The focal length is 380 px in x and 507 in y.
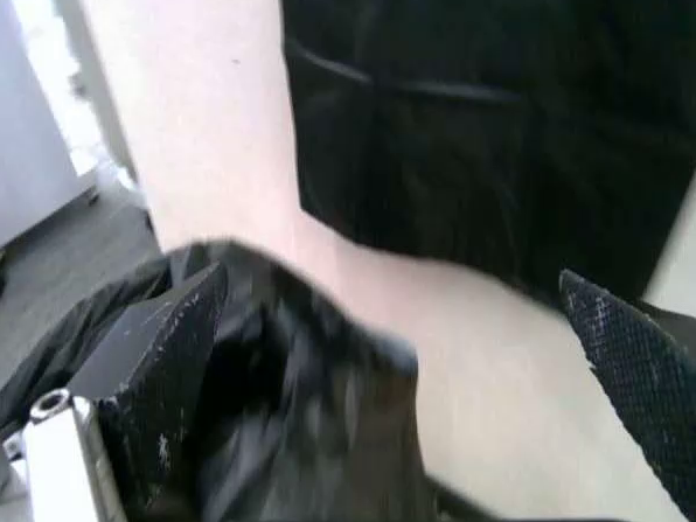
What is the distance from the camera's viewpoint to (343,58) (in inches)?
11.84

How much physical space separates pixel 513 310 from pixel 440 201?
148 millimetres

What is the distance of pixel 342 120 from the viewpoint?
32.7cm

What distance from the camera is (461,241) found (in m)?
0.327

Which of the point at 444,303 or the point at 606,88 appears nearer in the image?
the point at 606,88

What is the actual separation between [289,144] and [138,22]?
22.6 cm

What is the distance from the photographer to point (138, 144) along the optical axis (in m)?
0.604

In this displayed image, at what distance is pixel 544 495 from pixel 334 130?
0.456 metres

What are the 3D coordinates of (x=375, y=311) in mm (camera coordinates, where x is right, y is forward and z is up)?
(37, 515, -51)

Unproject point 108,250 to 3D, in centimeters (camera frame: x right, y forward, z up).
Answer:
(-70.3, 110.4, 2.3)

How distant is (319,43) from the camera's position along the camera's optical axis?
0.307 metres

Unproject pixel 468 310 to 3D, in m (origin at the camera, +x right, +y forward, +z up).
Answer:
(0.138, 0.431, -0.042)

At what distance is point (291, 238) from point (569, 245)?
1.157 feet

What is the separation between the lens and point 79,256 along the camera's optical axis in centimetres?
108.5

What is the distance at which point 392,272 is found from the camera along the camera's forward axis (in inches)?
18.35

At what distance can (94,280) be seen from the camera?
1.023 metres

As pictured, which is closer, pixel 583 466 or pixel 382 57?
pixel 382 57

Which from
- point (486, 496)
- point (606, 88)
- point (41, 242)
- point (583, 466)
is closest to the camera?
point (606, 88)

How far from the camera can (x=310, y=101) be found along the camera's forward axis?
338 millimetres

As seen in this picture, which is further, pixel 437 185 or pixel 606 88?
pixel 437 185

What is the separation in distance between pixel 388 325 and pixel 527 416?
0.624 feet

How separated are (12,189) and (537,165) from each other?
130.1 cm

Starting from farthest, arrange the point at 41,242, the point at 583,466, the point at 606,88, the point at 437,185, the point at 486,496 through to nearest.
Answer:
the point at 41,242 → the point at 486,496 → the point at 583,466 → the point at 437,185 → the point at 606,88
